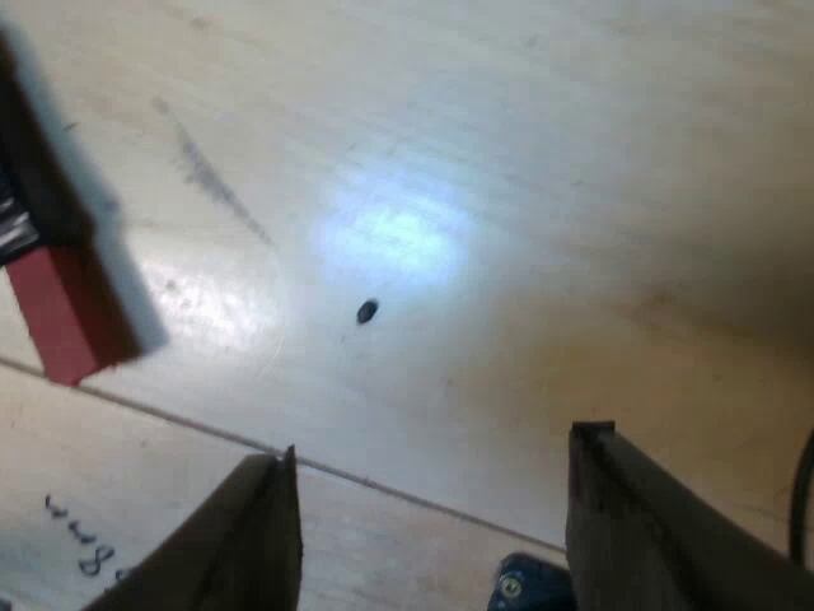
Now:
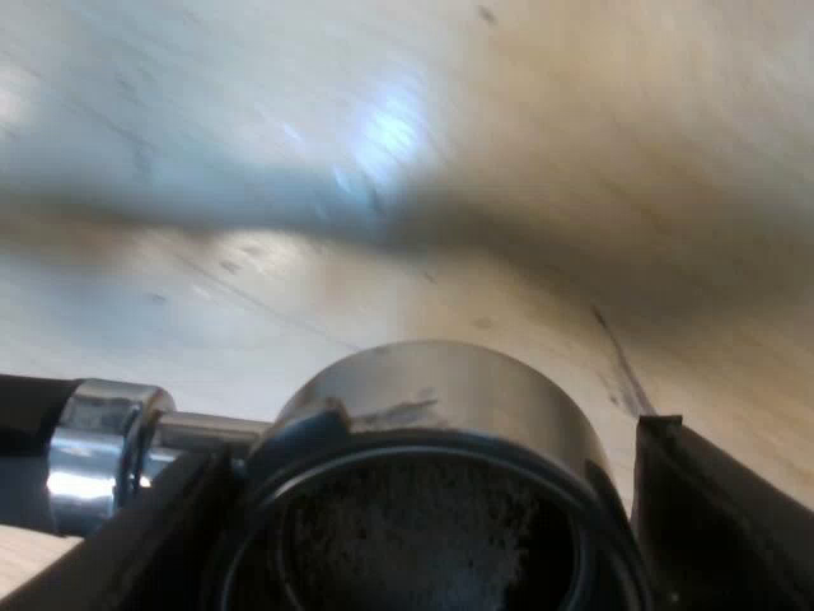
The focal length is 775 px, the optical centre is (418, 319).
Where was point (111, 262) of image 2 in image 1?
out of view
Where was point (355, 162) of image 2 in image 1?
out of view
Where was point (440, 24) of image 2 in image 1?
out of view
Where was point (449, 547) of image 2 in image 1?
out of view
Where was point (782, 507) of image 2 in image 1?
on the gripper
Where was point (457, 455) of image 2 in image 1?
out of view
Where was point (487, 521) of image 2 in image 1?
out of view
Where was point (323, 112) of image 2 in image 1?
out of view
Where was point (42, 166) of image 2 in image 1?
out of view
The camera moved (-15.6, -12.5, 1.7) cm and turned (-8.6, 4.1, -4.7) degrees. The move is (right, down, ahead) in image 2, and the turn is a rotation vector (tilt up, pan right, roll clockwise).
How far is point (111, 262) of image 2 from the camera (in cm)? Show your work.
Match in image 1: out of view, so can't triangulate
Depth by eye ≈ 24.4 cm
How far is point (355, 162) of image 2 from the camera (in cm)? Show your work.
Match in image 1: out of view, so can't triangulate
Depth by eye ≈ 22.7 cm
